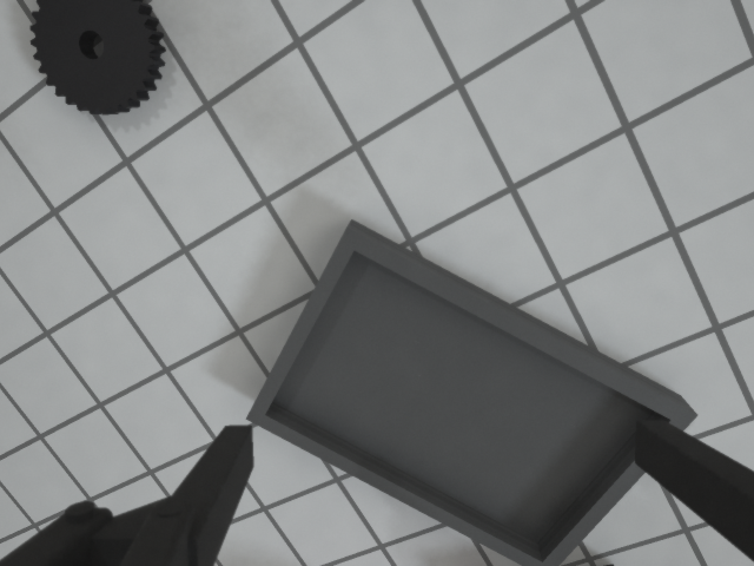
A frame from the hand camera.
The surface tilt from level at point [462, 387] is 0°.
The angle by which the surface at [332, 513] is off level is 0°.
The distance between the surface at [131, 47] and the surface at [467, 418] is 6.8 inches.
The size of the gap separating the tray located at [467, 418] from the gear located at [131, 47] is 3.1 inches.
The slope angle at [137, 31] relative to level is 0°.
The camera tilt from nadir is 19°.
